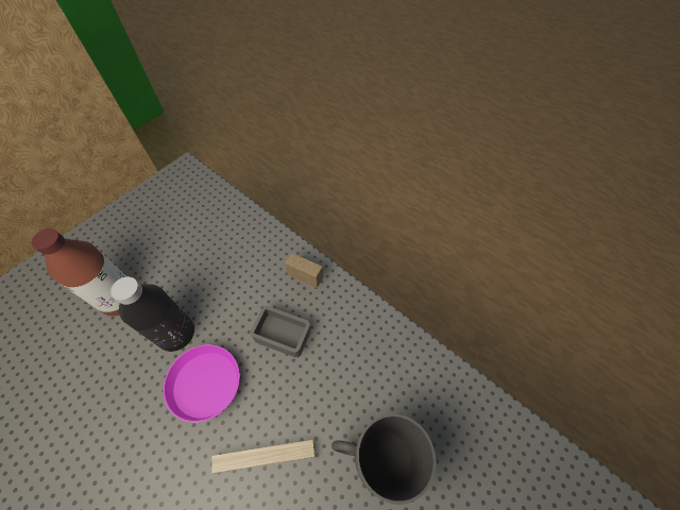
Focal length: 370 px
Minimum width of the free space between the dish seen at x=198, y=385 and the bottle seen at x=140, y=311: 0.7 in
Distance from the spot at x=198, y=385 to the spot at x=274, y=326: 5.3 in
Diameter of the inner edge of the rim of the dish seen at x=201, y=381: 4.0 in
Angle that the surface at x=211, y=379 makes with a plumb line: 90 degrees
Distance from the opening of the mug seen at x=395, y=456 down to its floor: 4.3 in
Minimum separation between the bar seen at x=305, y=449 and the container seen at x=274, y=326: 4.5 in
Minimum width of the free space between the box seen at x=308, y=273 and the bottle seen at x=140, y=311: 6.5 in
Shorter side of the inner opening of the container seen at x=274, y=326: 1.6 in
